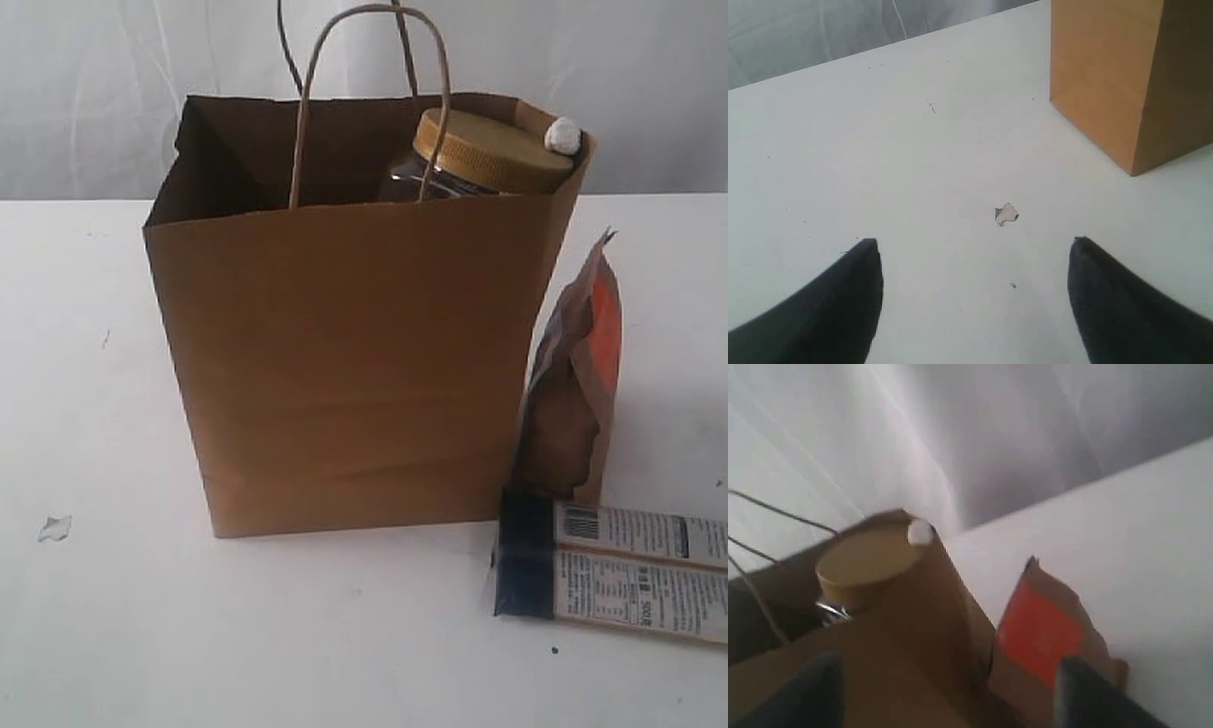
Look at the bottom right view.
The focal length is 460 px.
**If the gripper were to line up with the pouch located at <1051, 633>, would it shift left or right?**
Right.

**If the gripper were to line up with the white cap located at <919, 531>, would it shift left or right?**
Left.

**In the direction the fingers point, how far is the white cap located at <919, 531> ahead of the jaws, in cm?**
Approximately 23.1 centimeters.

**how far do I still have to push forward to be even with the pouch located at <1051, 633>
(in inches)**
Approximately 9.7 inches.

